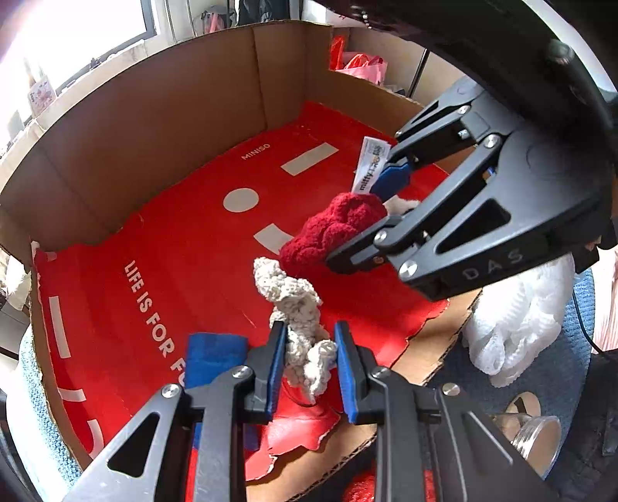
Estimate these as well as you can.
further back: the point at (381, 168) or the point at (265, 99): the point at (265, 99)
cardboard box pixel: (162, 116)
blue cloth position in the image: (213, 355)
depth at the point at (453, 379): 0.133 metres
